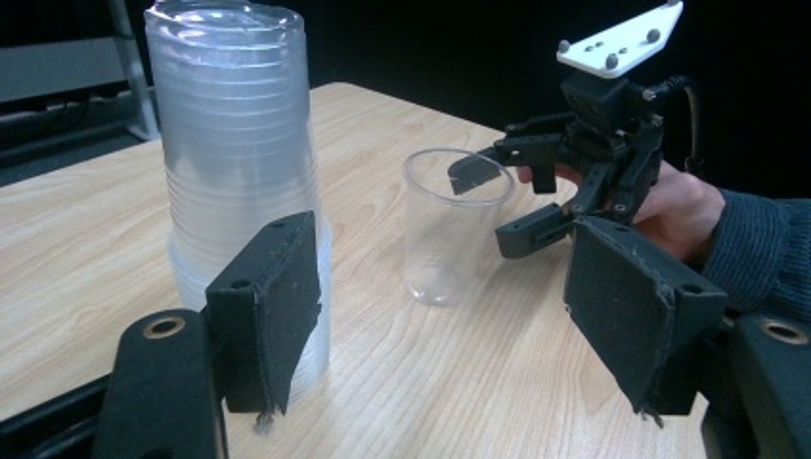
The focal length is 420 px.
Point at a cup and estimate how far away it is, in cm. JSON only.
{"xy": [452, 218], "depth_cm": 25.6}
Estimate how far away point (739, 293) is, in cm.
29.1
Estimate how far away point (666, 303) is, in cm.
7.0
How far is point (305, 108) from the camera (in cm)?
15.5
